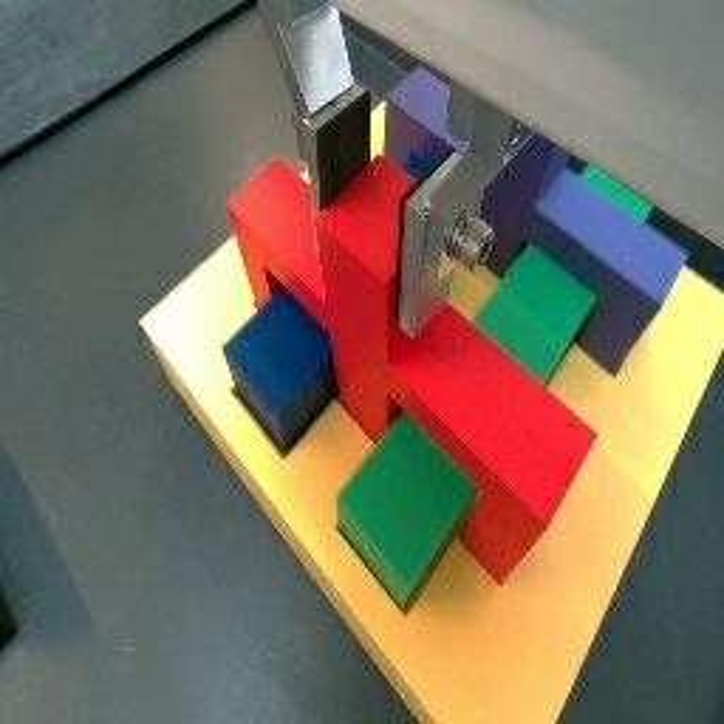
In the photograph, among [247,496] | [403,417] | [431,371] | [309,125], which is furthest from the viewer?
[247,496]

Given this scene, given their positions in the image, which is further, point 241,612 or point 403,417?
point 241,612

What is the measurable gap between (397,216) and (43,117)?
378 millimetres

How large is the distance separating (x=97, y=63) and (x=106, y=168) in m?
0.085

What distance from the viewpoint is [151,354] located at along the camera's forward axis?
28.7cm

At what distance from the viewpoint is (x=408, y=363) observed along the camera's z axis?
6.04 inches

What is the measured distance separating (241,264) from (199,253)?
0.091 meters

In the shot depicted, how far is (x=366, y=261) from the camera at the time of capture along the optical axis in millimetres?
127

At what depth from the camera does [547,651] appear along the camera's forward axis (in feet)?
0.561

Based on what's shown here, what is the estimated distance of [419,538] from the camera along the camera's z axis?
0.520 feet

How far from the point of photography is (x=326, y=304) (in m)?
0.167

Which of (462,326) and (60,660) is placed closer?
(462,326)

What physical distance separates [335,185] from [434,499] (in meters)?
0.091

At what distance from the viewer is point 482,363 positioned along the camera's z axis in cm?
15.1

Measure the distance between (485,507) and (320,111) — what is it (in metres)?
0.110

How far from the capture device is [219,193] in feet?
1.131

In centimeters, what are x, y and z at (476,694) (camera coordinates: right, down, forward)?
(4.6, 9.4, 16.5)

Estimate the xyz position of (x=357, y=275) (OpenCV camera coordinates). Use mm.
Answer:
(1, -20, 135)

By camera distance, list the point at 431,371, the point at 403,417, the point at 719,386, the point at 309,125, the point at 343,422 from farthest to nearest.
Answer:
the point at 719,386 → the point at 343,422 → the point at 403,417 → the point at 431,371 → the point at 309,125

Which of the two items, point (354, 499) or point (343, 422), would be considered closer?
point (354, 499)

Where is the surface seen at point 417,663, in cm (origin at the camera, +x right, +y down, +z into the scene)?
(2.4, 8.8, 17.0)

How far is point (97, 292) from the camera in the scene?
1.007ft

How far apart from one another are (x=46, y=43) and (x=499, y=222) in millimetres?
385
